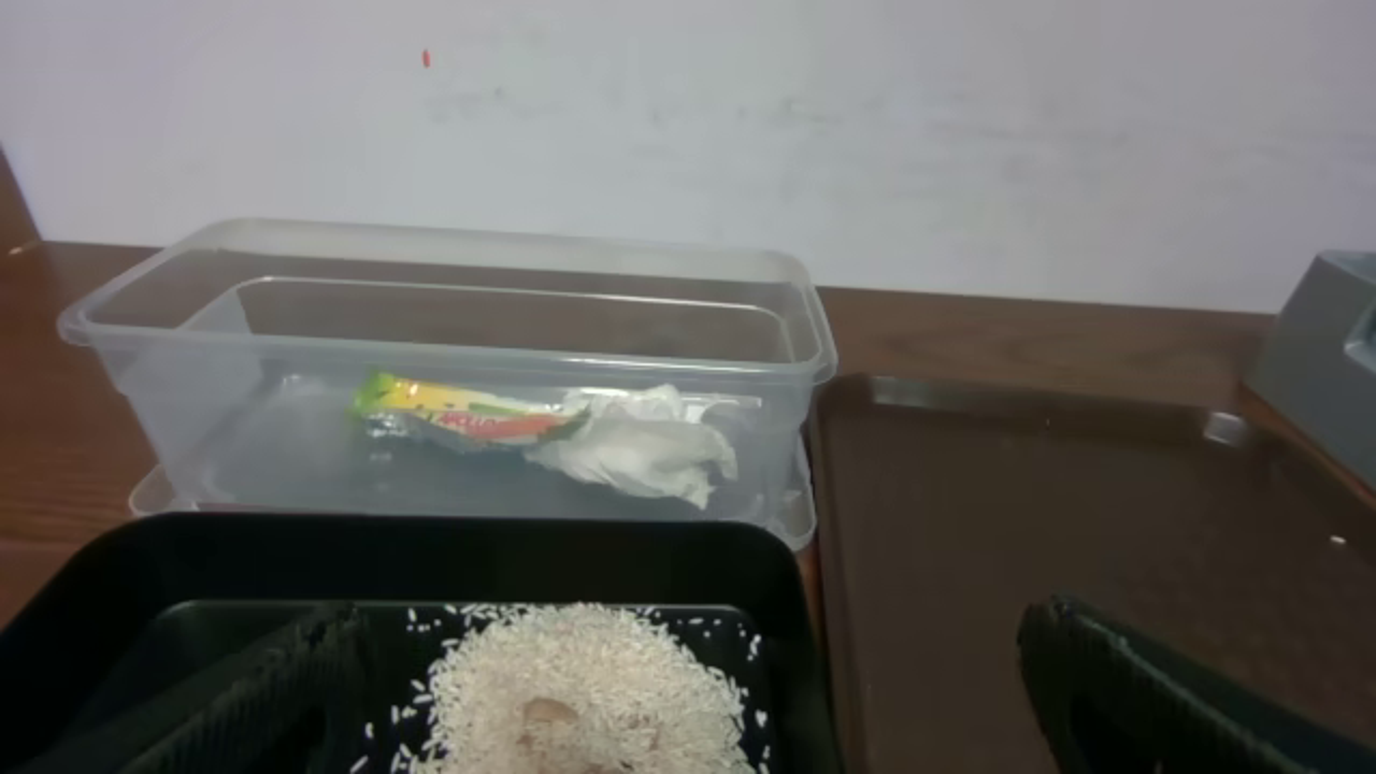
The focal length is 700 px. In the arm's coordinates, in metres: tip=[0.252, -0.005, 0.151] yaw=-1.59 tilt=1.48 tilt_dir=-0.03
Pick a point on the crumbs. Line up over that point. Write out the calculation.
Crumbs: at (581, 686)
Spot straight below the gripper: below the picture
Offset right in the picture ≈ -0.028 m
Offset up in the picture ≈ 0.103 m
Picture right, in the arm's axes = (cos(yaw), sin(yaw)) = (cos(-1.59), sin(-1.59)) = (-0.019, -1.000)
Picture up, in the arm's axes = (-sin(yaw), cos(yaw)) = (1.000, -0.019)
Move = offset right * picture right + offset up * picture up = -0.028 * (-0.019, -1.000) + 0.103 * (1.000, -0.019) = (0.104, 0.026) m
Target = tip + move = (0.252, -0.005) + (0.104, 0.026) = (0.356, 0.021) m
Distance to move = sqrt(0.104^2 + 0.026^2) = 0.107 m
Lined up before moving (within 0.02 m)? 0.107 >= 0.02, so no
